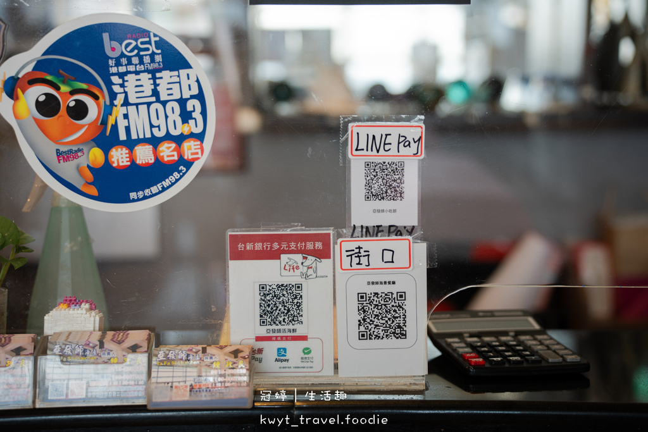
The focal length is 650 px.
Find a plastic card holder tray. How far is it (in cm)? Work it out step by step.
Location: (91, 380)
Edges: (37, 381), (147, 377)
Size in pixels = √((147 − 37)² + (381 − 377)²) = 110 px
Physical size ≈ 9.3 cm
Depth = focal length × physical size ÷ size in pixels = 650 × 9.3 ÷ 110 = 55.0 cm
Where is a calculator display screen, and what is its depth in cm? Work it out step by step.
Location: (483, 324)
Edges: (431, 324), (534, 324)
Size in pixels = 534 − 431 = 103 px
Physical size ≈ 11.2 cm
Depth = focal length × physical size ÷ size in pixels = 650 × 11.2 ÷ 103 = 70.7 cm
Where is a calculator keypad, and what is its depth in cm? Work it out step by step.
Location: (511, 350)
Edges: (447, 343), (579, 357)
Size in pixels = √((579 − 447)² + (357 − 343)²) = 133 px
Physical size ≈ 13.2 cm
Depth = focal length × physical size ÷ size in pixels = 650 × 13.2 ÷ 133 = 64.5 cm
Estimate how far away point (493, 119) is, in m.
0.588
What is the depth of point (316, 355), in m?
0.585
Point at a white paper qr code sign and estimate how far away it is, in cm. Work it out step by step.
Location: (383, 319)
Edges: (373, 375), (414, 243)
Size in pixels = √((414 − 373)² + (375 − 243)²) = 138 px
Physical size ≈ 12.6 cm
Depth = focal length × physical size ÷ size in pixels = 650 × 12.6 ÷ 138 = 59.3 cm
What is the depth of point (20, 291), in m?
0.582
